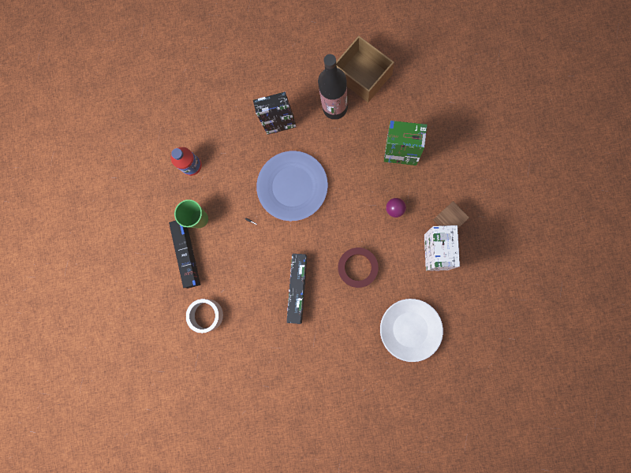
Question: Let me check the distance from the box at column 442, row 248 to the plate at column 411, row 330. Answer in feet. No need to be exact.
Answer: ~1 foot

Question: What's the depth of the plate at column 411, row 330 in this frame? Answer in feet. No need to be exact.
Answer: ~5 feet

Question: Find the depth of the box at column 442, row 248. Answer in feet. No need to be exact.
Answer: ~4 feet

